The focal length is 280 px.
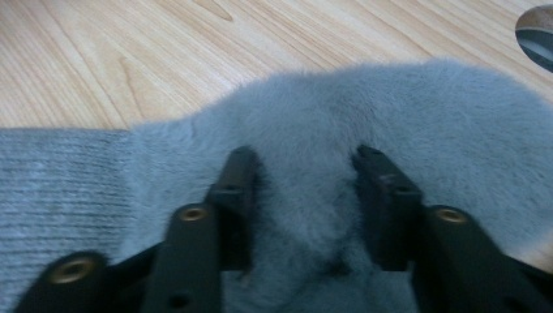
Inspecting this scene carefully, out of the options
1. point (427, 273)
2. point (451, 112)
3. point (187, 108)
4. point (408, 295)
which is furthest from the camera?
point (187, 108)

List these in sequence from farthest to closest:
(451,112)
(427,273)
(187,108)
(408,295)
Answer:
(187,108) → (451,112) → (408,295) → (427,273)

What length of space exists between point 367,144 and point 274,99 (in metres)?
0.04

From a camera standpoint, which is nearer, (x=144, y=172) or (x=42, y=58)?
(x=144, y=172)

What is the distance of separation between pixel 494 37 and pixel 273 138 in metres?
0.14

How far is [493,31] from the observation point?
0.495 ft

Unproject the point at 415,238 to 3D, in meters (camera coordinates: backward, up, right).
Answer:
(-0.071, -0.021, 0.035)

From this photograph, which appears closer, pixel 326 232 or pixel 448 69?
pixel 326 232

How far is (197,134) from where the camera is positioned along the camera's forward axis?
0.11 meters

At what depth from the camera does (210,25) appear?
0.16 m

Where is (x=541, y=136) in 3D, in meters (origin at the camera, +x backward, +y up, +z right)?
(-0.103, 0.007, 0.097)

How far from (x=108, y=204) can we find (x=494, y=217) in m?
0.13

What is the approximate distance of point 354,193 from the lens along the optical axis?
0.10m

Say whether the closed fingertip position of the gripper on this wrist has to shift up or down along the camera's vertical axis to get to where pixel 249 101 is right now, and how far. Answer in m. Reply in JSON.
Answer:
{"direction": "up", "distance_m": 0.030}

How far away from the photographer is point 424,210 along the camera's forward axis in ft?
0.23

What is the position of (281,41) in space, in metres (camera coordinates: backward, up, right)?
(-0.152, 0.062, 0.003)

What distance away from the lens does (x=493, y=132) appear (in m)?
0.11

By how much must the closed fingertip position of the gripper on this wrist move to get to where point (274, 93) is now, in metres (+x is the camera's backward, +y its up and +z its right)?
(-0.010, 0.034, -0.009)

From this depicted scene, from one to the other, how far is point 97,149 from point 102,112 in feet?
0.14

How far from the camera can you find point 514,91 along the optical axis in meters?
0.12

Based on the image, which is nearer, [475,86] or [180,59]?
[475,86]

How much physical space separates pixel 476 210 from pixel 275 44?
118 millimetres

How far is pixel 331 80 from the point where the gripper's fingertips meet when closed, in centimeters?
4.5

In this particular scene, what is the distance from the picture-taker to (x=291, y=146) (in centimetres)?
10.4

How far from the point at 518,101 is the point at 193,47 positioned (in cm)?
15.1

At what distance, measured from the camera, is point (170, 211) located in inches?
3.72

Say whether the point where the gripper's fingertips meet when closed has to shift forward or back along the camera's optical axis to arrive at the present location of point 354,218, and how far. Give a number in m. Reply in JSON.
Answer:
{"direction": "back", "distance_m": 0.020}
